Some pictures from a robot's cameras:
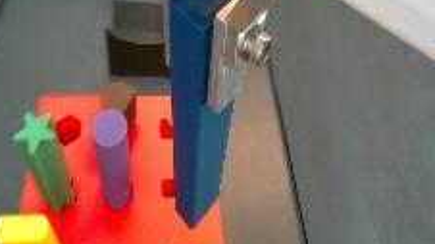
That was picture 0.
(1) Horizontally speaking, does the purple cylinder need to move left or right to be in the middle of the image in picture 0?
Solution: right
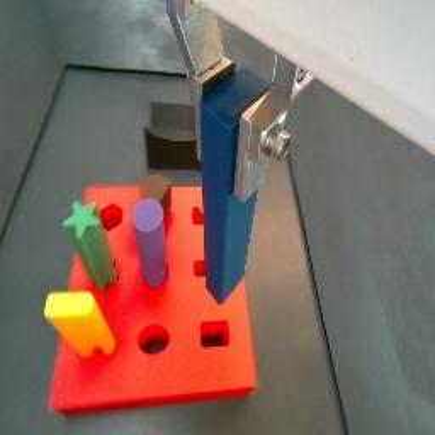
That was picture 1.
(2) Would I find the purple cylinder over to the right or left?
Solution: left
